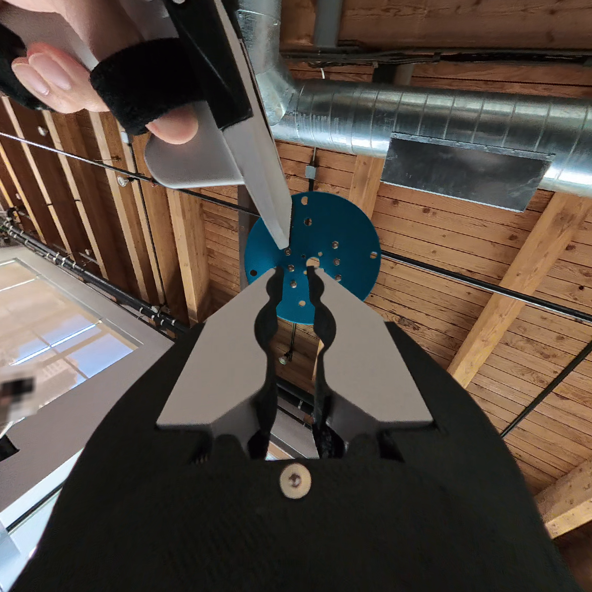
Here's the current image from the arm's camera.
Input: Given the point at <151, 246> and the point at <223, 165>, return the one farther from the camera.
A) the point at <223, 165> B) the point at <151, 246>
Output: B
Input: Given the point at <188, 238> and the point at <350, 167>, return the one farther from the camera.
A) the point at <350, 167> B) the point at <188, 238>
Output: B
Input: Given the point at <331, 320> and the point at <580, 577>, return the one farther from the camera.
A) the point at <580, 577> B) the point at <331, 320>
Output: A
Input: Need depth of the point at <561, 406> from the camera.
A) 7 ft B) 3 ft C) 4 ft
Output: A
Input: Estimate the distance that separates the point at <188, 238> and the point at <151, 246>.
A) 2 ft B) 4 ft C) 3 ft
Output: C
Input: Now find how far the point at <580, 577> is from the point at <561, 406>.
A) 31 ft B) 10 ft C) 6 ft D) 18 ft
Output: C
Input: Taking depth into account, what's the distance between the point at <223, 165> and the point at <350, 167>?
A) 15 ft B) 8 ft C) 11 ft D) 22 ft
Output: B
